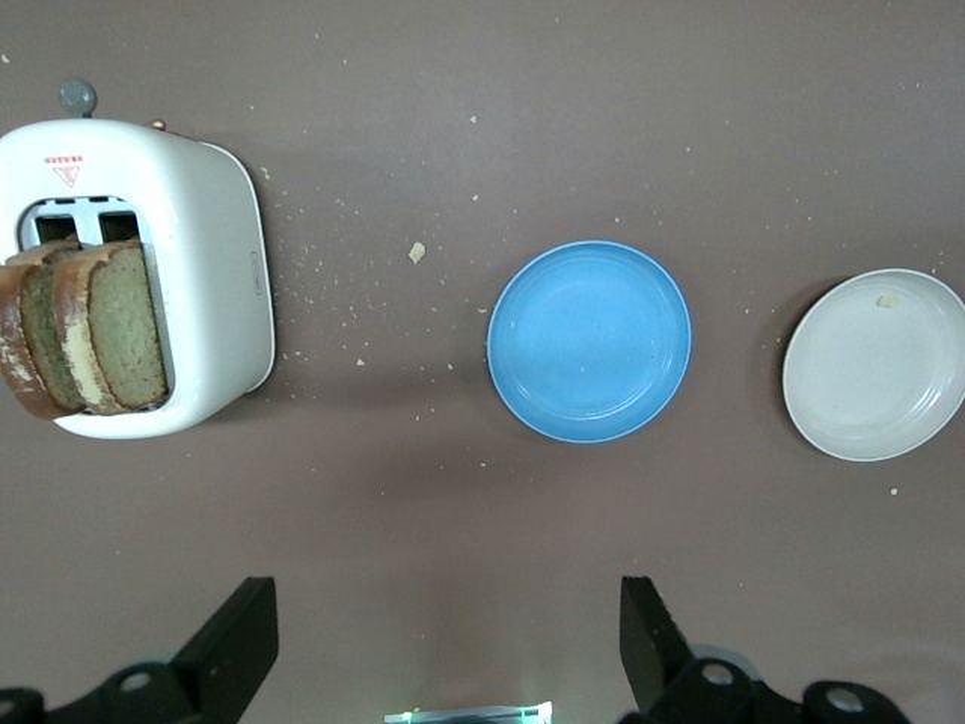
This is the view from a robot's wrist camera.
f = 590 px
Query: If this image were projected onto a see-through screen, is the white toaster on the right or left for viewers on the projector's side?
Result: left
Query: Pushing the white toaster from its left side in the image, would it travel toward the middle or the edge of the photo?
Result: the middle
